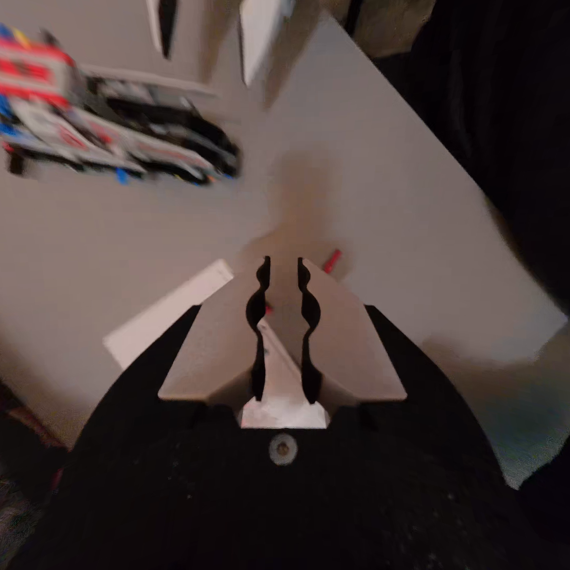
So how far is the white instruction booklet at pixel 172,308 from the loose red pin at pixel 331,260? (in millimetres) I get 148 millimetres.
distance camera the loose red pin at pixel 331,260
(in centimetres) Close to 21.1 centimetres.
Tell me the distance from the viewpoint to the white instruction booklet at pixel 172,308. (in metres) That's 0.214 metres.
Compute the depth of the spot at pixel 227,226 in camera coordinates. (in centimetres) Somewhere near 21.4 centimetres.
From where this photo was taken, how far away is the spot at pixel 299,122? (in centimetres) I'd say 21.3 centimetres.
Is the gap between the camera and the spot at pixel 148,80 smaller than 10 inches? Yep.
